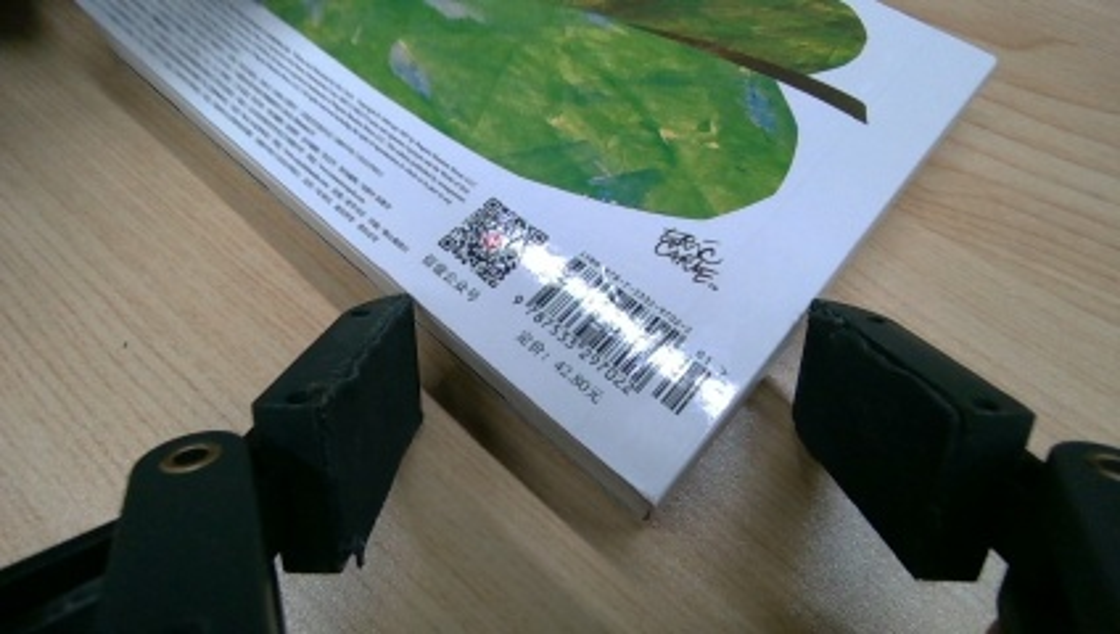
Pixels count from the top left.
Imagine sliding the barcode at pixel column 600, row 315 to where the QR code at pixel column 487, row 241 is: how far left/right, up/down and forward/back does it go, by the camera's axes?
left by 18mm, then up by 12mm, then forward by 7mm

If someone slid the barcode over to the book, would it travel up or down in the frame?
up

